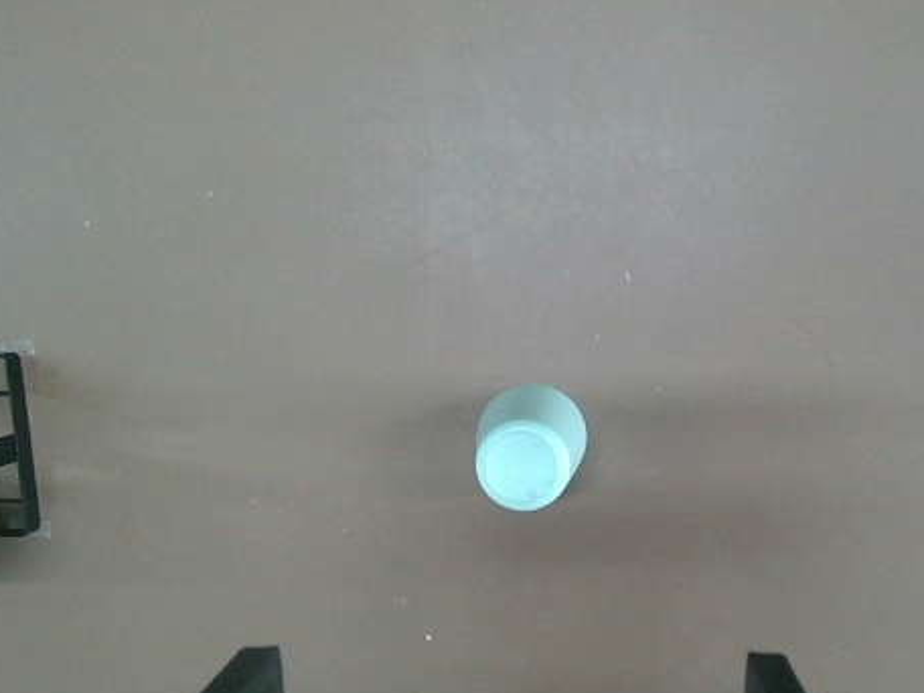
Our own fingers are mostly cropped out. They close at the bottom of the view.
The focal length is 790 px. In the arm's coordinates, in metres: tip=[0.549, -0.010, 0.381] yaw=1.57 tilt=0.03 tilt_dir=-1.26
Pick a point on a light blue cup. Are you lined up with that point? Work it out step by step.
Light blue cup: pixel (531, 442)
Going straight down, the gripper lands at: (567, 409)
Offset right in the picture ≈ -0.019 m
Offset up in the picture ≈ -0.010 m
Picture right, in the arm's axes = (cos(yaw), sin(yaw)) = (cos(1.57), sin(1.57)) = (0.001, 1.000)
Picture up, in the arm's axes = (-sin(yaw), cos(yaw)) = (-1.000, 0.001)
Move = offset right × picture right + offset up × picture up = -0.019 × (0.001, 1.000) + (-0.010) × (-1.000, 0.001) = (0.010, -0.019) m
Goal = tip + move = (0.549, -0.010) + (0.010, -0.019) = (0.559, -0.029) m
Length of the move = √(0.010² + (-0.019)²) = 0.021 m
Lined up (within 0.02 m)? 0.021 ≥ 0.02, so no
